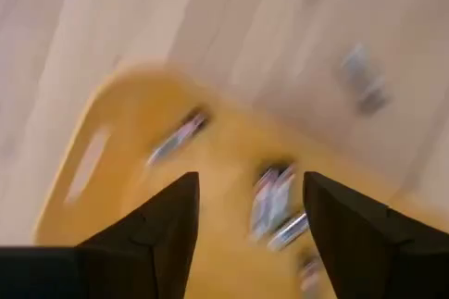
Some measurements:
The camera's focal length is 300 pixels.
What is the fingertip distance to the yellow tray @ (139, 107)?
=> 14.8 cm
